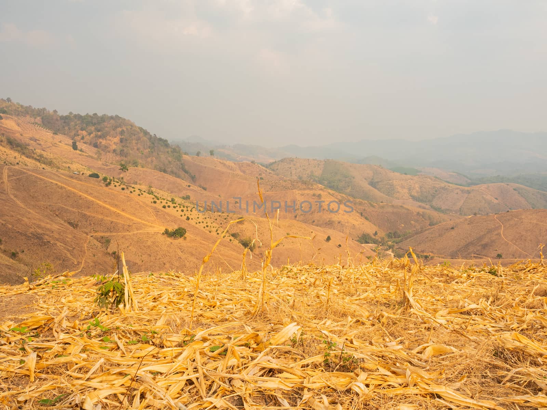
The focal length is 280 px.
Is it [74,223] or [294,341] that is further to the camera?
[74,223]

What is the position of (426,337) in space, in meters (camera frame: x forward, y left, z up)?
(2.54, -1.37, -1.19)

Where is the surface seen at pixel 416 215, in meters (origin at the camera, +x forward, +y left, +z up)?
(73.00, -36.76, -2.69)

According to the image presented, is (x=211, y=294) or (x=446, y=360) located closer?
(x=446, y=360)

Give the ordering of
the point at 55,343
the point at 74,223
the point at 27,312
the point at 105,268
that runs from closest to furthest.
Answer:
the point at 55,343
the point at 27,312
the point at 105,268
the point at 74,223

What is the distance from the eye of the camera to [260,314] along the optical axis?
2910 mm

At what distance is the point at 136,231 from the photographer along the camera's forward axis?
29.7 m

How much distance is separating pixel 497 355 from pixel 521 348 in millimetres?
184

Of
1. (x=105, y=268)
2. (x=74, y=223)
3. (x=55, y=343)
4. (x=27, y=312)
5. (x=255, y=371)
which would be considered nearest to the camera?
(x=255, y=371)

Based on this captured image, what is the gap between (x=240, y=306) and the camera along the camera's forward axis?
3.25 meters

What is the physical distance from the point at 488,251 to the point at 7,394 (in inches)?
2101

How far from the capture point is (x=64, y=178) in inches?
1344

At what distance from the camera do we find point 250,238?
39.7 m

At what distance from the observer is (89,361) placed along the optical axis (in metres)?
2.00

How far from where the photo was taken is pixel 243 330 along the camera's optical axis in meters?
2.51

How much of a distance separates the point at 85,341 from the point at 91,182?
40320mm

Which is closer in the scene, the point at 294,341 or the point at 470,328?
the point at 294,341

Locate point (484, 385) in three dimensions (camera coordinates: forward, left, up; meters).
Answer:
(1.91, -1.42, -1.22)

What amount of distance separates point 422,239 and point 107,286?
59.7 m

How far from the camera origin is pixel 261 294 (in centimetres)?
329

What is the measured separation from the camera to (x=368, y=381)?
1846mm

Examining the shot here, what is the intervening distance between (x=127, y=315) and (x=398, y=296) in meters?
3.17

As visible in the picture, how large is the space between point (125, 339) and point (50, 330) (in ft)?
2.94
